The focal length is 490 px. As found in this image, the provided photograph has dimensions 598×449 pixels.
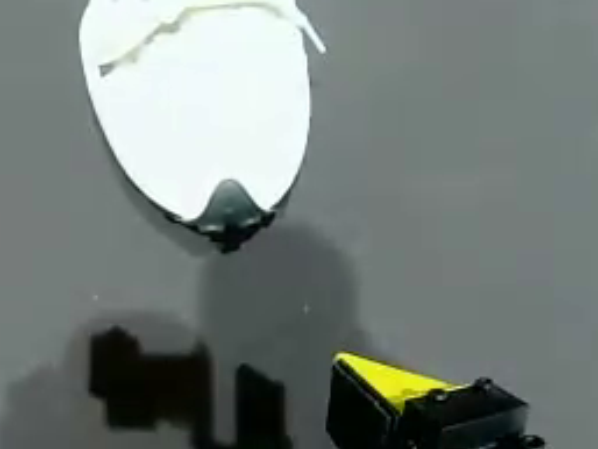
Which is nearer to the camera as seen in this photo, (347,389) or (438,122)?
(347,389)

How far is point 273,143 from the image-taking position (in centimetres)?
19.9

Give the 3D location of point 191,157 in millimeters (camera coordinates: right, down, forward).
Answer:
(-43, -27, 194)

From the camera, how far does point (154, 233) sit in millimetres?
226

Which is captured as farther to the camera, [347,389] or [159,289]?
[159,289]

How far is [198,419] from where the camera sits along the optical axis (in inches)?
8.37

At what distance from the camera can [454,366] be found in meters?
0.244

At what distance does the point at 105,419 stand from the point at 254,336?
8.0 centimetres

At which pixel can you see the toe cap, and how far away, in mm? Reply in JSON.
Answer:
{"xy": [222, 205], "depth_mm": 193}

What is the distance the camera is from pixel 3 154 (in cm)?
21.8

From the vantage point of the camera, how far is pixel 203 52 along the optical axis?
0.634 ft

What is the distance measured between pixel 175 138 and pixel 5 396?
0.482 feet

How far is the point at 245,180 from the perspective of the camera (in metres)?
0.195

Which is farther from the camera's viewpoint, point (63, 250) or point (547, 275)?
point (547, 275)

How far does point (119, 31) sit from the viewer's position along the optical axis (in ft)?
0.632

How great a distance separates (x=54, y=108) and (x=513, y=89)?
0.907ft

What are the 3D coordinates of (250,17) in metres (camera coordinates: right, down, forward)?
(-0.018, -0.088, 0.197)

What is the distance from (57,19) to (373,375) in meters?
0.254
